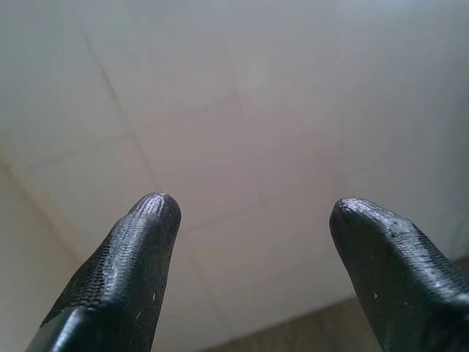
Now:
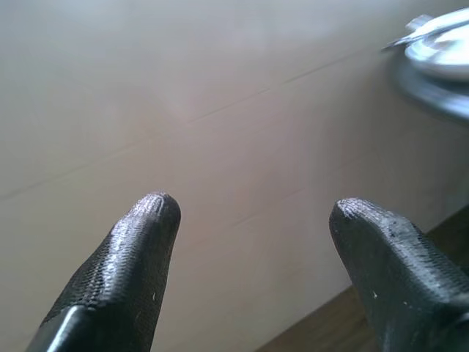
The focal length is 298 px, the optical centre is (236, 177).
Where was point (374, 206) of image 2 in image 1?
on the gripper
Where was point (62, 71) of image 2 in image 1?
[245, 14]
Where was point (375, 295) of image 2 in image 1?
on the gripper
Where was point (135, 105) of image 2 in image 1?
[292, 48]
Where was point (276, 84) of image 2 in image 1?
[413, 40]
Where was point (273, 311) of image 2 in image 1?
hidden
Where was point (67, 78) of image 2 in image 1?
[247, 20]
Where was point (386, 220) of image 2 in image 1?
on the gripper
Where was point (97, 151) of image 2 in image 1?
[255, 87]
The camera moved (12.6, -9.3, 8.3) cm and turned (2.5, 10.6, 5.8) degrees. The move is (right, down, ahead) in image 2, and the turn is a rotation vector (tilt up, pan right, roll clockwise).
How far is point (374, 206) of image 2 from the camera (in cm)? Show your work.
In image 1: it moves with the camera, so can't triangulate
Estimated depth ≈ 8.8 cm
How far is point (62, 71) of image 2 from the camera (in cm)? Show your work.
In image 1: (245, 14)
Lens distortion: small
With the camera's turn undone = (245, 14) rotated by (-2.5, -10.6, -5.8) degrees = (174, 31)
Disparity in x = 174 - 62 = 112 px
Pixels from centre = 174 - 236 = -62 px
Depth = (focal length * move right - pixels from centre * move ahead) / disparity = (298 * 12.6 - (-62) * 8.3) / 112 = (3754.8 - (-514.6)) / 112 = 4269.4 / 112 = 38.1 cm
